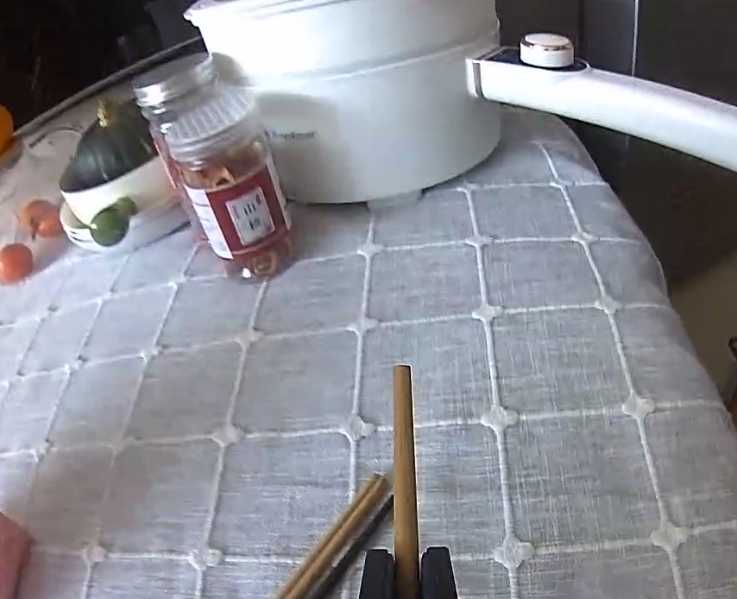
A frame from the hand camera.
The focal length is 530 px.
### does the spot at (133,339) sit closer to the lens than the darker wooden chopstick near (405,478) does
No

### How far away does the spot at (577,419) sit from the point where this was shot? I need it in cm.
23.9 centimetres

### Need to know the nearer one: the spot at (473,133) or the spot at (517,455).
The spot at (517,455)

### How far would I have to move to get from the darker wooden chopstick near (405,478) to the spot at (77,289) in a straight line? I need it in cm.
39.2 centimetres

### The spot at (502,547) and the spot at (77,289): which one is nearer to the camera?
The spot at (502,547)

